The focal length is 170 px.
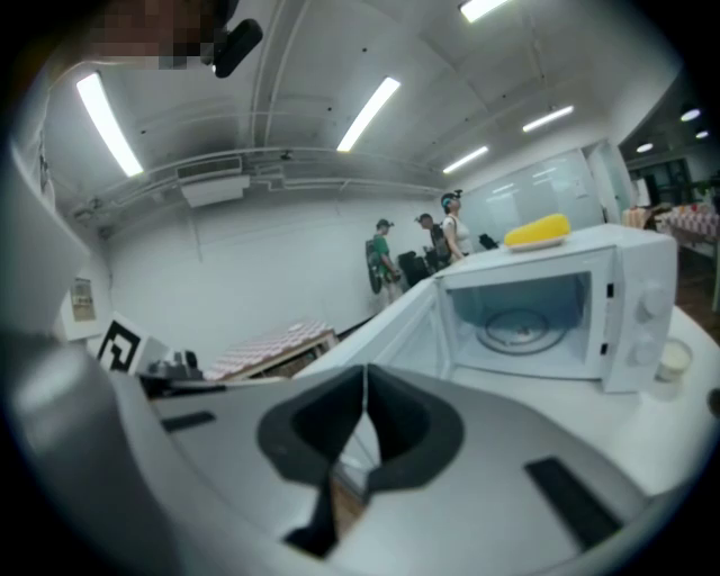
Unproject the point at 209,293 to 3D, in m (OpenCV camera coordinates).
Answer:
(-2.383, 0.154, 2.063)

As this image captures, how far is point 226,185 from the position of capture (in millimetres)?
1827

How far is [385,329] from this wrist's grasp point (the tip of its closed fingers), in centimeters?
8.6

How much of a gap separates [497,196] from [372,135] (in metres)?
3.726

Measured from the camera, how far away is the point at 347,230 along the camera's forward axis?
3.409 metres

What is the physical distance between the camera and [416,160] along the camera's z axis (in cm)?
433.6

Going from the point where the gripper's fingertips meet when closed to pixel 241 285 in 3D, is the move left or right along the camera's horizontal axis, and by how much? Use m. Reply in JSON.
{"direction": "left", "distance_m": 1.954}

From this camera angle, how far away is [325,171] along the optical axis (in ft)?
9.932

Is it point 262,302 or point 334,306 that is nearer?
point 262,302

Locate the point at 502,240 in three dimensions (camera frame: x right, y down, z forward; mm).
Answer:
(3921, -1224, 3958)

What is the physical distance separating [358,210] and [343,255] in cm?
115.5

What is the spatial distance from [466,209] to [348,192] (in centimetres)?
377.1

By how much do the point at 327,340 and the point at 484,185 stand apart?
18.726 ft

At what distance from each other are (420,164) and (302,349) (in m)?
4.528

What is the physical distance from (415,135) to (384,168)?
1.129 m

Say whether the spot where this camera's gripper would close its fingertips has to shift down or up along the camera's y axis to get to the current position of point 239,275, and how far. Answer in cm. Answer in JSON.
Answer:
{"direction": "up", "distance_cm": 18.2}

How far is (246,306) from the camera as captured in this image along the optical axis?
2.350 m

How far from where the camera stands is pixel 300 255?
288.6 cm

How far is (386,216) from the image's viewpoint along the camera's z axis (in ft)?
13.154

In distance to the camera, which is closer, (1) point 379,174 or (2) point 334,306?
(2) point 334,306

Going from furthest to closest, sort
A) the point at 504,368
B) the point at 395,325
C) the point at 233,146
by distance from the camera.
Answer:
the point at 233,146, the point at 504,368, the point at 395,325

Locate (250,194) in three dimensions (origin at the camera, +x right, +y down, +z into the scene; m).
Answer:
(-2.065, -1.611, 2.504)

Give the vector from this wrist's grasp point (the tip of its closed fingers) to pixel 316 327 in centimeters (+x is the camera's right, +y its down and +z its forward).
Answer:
(-38.1, 31.0, 120.6)

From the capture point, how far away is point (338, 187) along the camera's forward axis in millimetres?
2976

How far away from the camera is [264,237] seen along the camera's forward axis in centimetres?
259.5

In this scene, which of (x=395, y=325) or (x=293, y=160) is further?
(x=293, y=160)

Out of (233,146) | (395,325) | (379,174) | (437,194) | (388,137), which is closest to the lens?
(395,325)
